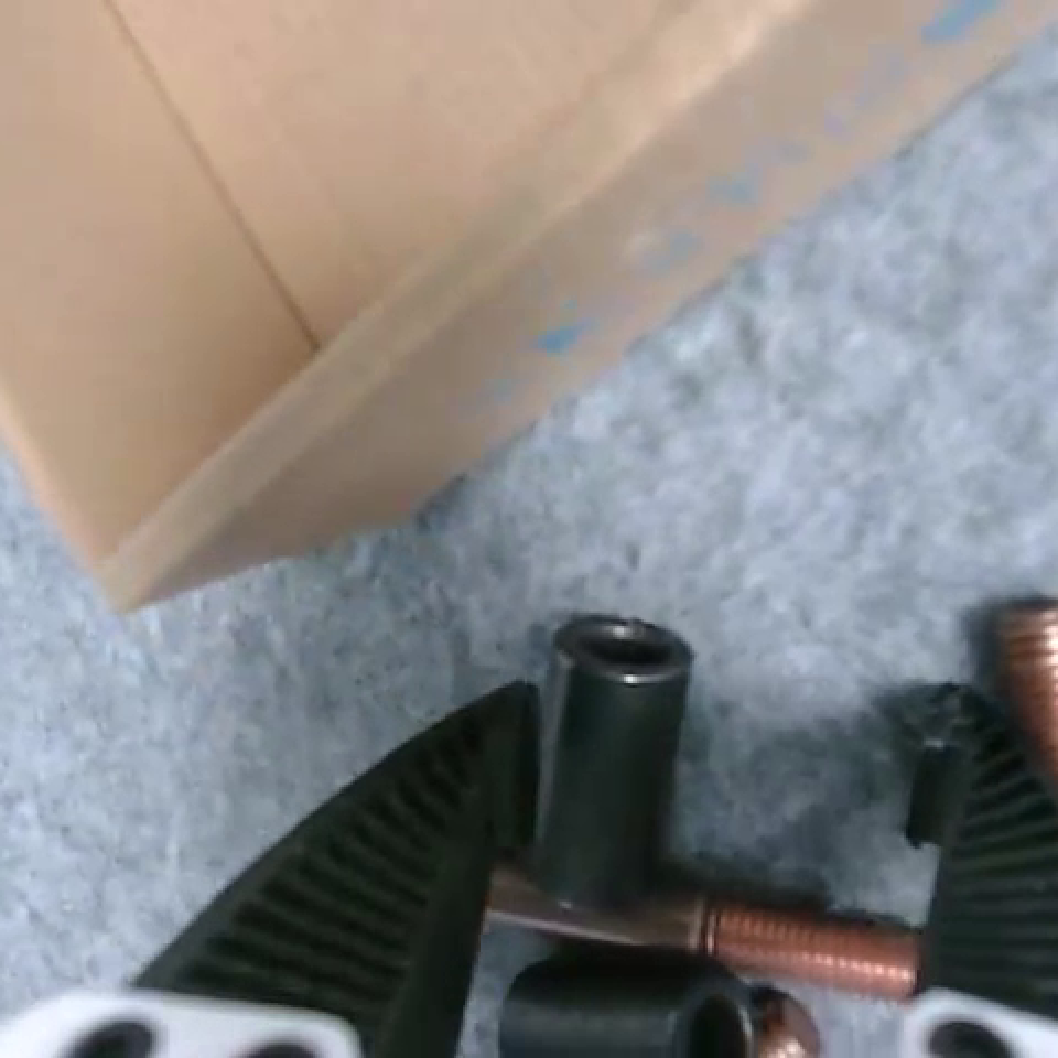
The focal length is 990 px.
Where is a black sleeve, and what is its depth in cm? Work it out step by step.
Location: (609, 761)
Opposite edges: (584, 905), (626, 620)
Size in the image = sqrt((626 - 584)^2 + (905 - 620)^2) = 288 px
True size ≈ 3.6 cm
Depth = focal length * true size / size in the image = 990 * 3.6 / 288 = 12.4 cm
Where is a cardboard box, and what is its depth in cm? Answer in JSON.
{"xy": [303, 265], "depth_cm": 13.4}
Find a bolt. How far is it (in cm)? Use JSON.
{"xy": [818, 946], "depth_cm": 12.2}
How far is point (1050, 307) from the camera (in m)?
0.097
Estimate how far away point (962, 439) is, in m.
0.104
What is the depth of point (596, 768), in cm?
11.9
